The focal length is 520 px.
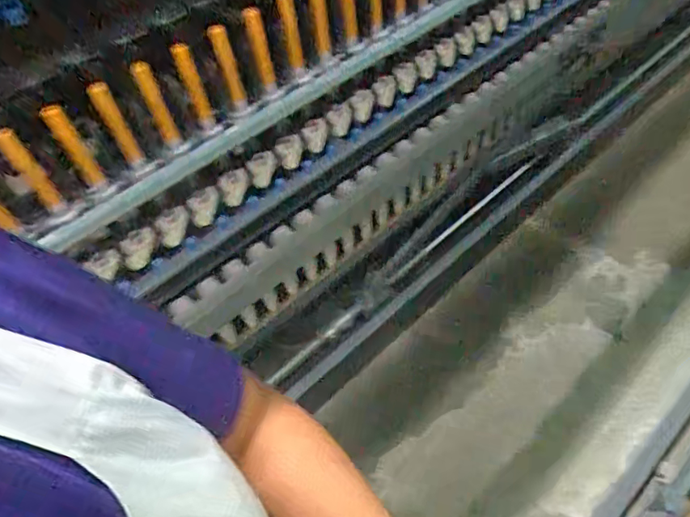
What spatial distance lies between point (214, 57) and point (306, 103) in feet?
0.675

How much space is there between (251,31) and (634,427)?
4.363 feet

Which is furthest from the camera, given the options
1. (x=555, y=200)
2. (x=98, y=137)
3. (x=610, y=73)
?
(x=555, y=200)

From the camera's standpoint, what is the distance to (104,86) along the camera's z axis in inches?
31.15

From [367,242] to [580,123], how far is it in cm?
73.6

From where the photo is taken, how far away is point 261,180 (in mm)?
1071

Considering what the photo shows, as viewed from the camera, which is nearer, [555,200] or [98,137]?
[98,137]

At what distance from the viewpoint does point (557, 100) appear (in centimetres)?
145.5

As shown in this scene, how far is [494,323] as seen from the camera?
5.043ft

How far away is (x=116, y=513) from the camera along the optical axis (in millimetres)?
211

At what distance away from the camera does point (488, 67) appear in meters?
1.397

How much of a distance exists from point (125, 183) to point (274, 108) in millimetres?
305

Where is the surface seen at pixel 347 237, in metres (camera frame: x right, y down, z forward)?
(0.008, -0.057, 1.433)

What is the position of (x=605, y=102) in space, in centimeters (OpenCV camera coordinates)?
(76.4, -45.8, 149.2)

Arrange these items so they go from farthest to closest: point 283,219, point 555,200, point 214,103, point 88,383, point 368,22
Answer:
point 555,200
point 283,219
point 368,22
point 214,103
point 88,383

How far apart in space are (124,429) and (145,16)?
0.702 metres

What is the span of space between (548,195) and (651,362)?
58.3 cm

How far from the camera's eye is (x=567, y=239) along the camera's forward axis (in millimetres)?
1615

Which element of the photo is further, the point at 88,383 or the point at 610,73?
the point at 610,73

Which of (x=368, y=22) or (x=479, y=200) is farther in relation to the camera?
(x=479, y=200)

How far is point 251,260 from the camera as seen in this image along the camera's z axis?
1236 mm

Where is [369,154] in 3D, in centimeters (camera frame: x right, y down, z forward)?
(6.3, -26.3, 133.0)

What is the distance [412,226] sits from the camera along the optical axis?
157.3 cm
